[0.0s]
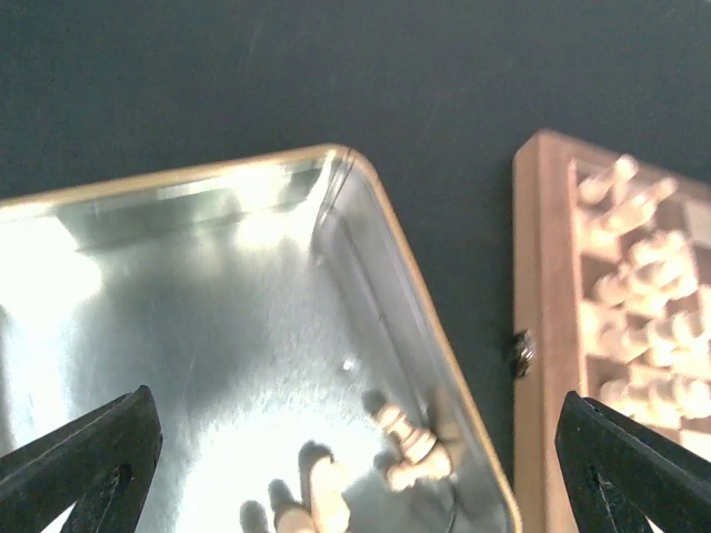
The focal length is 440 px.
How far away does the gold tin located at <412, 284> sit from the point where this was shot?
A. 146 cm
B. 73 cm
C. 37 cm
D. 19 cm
D
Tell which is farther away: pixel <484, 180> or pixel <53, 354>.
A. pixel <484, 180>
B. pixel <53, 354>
A
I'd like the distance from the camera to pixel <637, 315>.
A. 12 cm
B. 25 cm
B
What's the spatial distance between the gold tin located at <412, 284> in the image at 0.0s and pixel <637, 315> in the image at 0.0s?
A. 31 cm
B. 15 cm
B
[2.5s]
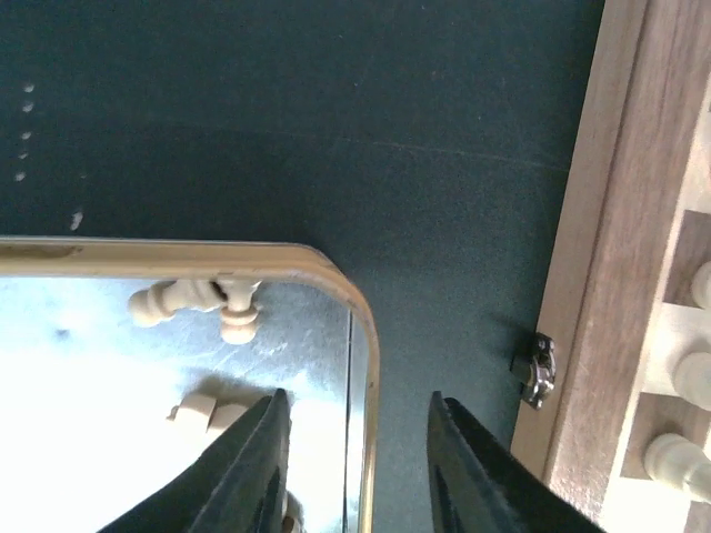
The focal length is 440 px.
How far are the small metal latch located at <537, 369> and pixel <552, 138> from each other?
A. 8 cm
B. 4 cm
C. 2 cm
A
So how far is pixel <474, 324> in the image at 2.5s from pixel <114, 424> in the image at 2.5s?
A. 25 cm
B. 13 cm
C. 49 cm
B
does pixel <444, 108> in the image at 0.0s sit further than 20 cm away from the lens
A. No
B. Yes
B
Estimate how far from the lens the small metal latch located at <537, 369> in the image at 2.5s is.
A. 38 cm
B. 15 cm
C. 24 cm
B
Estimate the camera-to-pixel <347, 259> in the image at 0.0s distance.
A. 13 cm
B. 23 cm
B
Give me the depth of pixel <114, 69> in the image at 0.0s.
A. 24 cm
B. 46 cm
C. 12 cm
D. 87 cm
A
